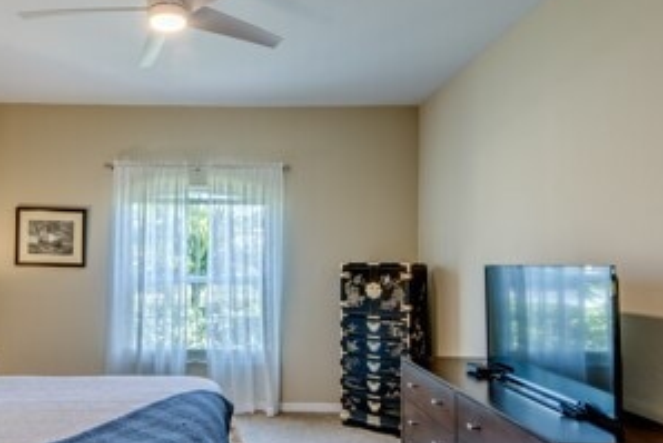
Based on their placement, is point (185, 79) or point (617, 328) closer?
point (617, 328)

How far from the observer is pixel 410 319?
480 cm

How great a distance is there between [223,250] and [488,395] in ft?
9.28

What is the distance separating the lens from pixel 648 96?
2572 millimetres

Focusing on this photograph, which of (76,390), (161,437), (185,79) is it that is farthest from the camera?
(185,79)

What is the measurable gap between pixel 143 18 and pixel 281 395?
329 centimetres

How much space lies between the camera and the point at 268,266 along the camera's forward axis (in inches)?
201

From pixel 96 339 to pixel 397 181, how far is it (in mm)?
2951

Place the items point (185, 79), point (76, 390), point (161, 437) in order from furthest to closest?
point (185, 79), point (76, 390), point (161, 437)

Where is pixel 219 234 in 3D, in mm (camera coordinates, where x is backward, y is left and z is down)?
(-5045, 984, 116)

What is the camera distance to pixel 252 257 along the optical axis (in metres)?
5.08

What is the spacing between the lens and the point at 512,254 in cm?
368

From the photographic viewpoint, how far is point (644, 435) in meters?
2.20

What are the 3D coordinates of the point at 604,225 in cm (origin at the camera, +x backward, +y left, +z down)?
(-282, -113, 2)

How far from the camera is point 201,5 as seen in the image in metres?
2.59

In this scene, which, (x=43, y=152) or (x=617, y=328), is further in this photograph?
(x=43, y=152)

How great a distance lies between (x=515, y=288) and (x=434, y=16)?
5.13 feet

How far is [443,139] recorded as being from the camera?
4.86m

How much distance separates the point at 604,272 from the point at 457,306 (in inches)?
90.4

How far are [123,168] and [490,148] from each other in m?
2.92

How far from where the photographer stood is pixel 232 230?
16.6ft

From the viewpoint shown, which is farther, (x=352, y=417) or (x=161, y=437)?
(x=352, y=417)

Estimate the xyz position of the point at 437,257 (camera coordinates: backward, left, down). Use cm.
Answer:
(-496, -79, 29)
